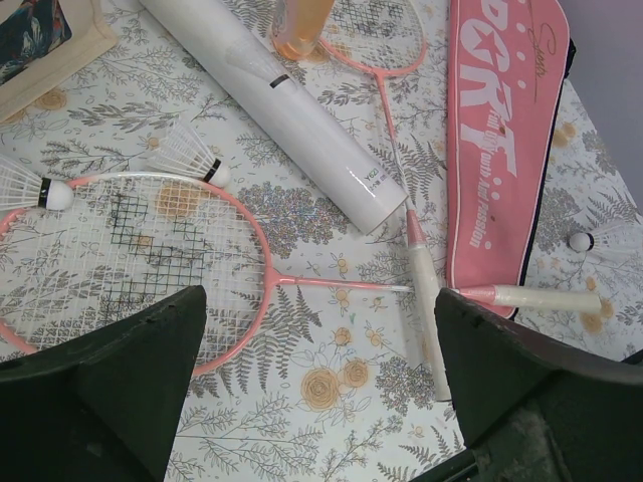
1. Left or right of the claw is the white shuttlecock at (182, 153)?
left
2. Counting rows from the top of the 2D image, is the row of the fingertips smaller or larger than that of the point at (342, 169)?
larger
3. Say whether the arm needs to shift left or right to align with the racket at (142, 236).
left
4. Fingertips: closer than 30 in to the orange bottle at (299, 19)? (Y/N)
Y
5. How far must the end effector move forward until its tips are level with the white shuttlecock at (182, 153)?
22.5 cm
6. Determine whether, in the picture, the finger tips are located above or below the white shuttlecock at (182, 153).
below
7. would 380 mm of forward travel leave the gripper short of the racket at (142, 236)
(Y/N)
N
